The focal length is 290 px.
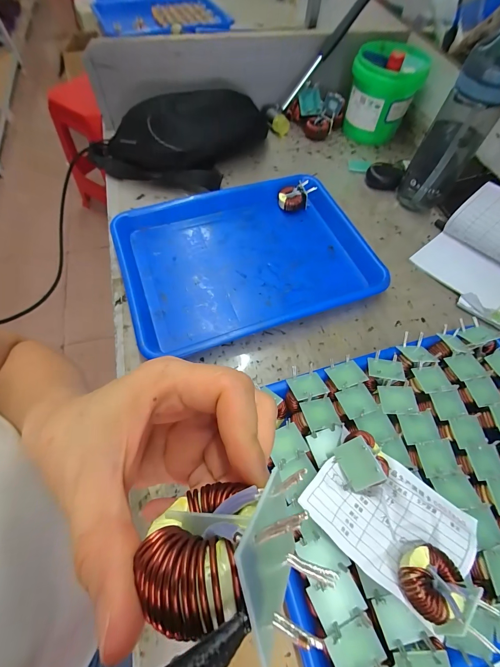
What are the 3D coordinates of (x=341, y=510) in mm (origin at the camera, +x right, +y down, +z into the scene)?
(73, 142, 234)

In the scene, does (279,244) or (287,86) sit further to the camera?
(287,86)

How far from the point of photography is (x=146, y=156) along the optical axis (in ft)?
1.631

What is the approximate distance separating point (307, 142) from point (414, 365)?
48.8cm

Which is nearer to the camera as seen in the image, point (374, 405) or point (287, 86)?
point (374, 405)

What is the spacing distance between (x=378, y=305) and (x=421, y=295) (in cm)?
6.5

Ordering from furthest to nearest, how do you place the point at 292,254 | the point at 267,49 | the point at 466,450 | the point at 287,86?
the point at 287,86 > the point at 267,49 > the point at 292,254 > the point at 466,450

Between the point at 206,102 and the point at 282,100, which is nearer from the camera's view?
the point at 206,102

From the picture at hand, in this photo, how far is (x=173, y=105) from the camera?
50.1cm

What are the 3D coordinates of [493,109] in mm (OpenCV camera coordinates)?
(298, -274, 358)

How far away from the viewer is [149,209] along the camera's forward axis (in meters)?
0.437

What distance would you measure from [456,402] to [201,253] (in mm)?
365

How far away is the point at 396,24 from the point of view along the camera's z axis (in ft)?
1.858

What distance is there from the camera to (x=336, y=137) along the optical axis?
58.7 centimetres

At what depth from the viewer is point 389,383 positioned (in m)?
0.301

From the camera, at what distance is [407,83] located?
1.566ft

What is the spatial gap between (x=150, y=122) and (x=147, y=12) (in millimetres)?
851

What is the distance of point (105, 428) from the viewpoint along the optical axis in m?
0.115

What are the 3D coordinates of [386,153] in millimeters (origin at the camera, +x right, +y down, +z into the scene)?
(260, -342, 556)

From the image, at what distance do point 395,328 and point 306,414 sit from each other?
18.9cm

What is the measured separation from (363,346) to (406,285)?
12.4cm

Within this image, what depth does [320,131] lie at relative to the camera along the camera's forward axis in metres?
0.564

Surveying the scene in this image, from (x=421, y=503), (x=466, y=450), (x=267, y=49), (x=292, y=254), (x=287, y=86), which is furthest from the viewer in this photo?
(x=287, y=86)
